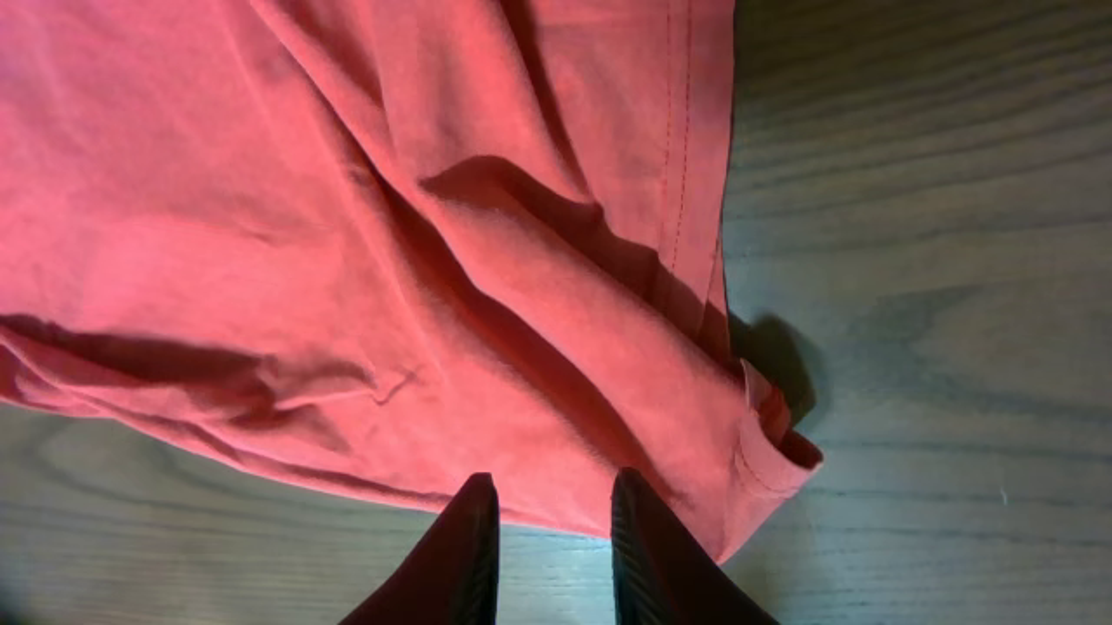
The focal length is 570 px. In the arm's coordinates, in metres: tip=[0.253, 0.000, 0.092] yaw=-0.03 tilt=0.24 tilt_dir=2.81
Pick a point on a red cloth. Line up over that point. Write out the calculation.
Red cloth: at (360, 250)
Where the gripper would land: (620, 317)
Gap right in the image ≈ -0.098 m
Gap up in the image ≈ 0.013 m
Image right, in the arm's axes = (cos(yaw), sin(yaw)) = (cos(-0.03), sin(-0.03)) = (1.000, -0.030)
Image up, in the arm's axes = (-sin(yaw), cos(yaw)) = (0.030, 1.000)
Move = gap right · image right + gap up · image up = -0.098 · (1.000, -0.030) + 0.013 · (0.030, 1.000) = (-0.098, 0.016) m
Goal = tip + move = (0.253, 0.000) + (-0.098, 0.016) = (0.155, 0.016) m
Length of the move = √((-0.098)² + 0.016²) = 0.099 m
Lined up already (within 0.02 m)? 0.099 ≥ 0.02, so no
